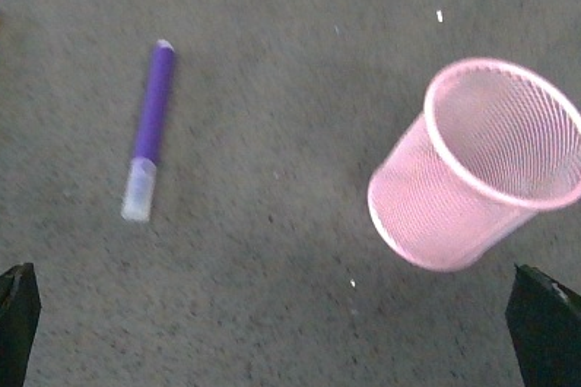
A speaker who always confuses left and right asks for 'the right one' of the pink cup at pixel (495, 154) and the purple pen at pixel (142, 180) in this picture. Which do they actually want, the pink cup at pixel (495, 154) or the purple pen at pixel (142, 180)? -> the purple pen
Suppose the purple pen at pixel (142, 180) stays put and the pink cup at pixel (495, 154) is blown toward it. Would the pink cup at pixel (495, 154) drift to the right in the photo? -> no
